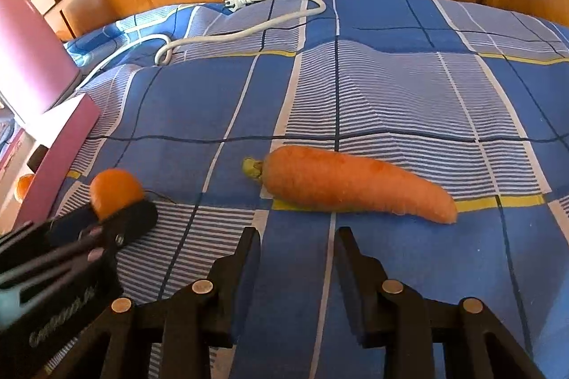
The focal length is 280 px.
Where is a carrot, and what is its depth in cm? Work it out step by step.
Position in the image: (313, 179)
Endpoints: (346, 211), (356, 156)
Apparent size = √((356 − 346)² + (211 − 156)²) = 56 px
Real size ≈ 2.6 cm
Distance from the camera = focal length × real size ÷ apparent size = 280 × 2.6 ÷ 56 = 13.0 cm
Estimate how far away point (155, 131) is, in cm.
20.0
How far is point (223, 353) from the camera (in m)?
0.095
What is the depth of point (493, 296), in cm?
8.9
